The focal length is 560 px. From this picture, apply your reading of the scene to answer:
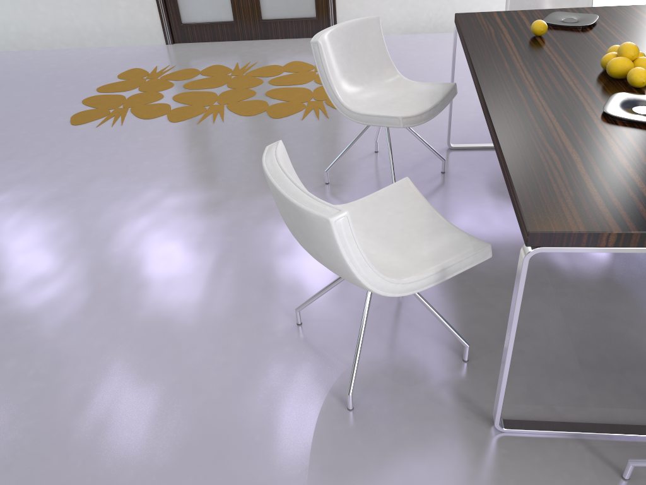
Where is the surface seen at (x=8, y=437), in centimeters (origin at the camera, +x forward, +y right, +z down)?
(191, -108, 67)

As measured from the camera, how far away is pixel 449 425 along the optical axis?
1.83 metres

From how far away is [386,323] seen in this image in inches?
87.9

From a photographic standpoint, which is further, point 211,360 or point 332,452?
point 211,360

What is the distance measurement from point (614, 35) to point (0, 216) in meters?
3.26

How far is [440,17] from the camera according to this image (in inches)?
208

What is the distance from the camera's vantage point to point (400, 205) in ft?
6.69

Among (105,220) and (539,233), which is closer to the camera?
(539,233)

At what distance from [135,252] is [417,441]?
5.47 ft

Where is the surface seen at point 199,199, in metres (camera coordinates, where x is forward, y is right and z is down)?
(3.13, -0.69, -0.24)

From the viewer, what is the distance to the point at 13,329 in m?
2.36

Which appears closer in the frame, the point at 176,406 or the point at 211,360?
the point at 176,406

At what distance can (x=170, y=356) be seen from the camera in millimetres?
2167

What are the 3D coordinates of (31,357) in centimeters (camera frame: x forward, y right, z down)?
(221, -116, 46)

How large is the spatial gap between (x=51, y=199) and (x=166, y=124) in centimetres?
108

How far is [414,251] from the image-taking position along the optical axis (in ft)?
6.04

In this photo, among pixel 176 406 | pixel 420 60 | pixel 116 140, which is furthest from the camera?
pixel 420 60

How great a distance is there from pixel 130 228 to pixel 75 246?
0.92ft

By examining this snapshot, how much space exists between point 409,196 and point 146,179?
192 cm

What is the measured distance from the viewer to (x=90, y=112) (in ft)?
14.2

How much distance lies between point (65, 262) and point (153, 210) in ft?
1.79

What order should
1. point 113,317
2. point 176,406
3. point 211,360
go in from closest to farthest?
point 176,406
point 211,360
point 113,317

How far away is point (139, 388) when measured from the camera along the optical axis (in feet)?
6.72
